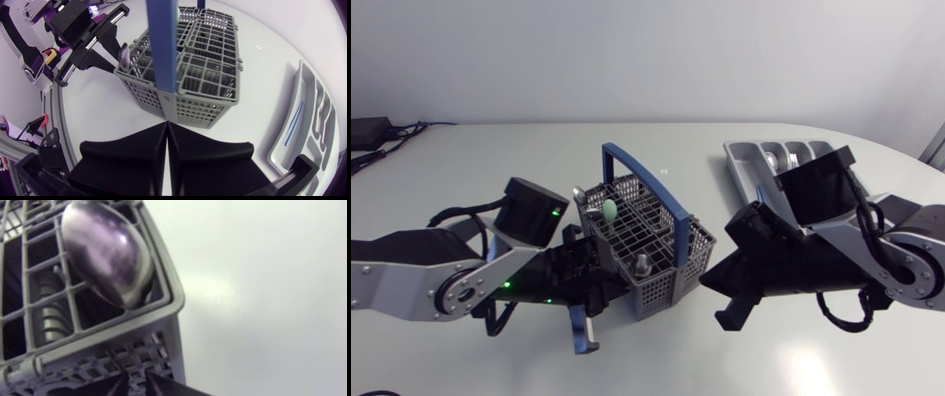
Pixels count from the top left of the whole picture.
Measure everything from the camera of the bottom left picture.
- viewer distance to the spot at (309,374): 0.178 metres
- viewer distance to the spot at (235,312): 0.215 metres
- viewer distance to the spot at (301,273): 0.231 metres
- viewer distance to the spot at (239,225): 0.274 metres
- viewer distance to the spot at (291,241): 0.255 metres
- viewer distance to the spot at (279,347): 0.194 metres
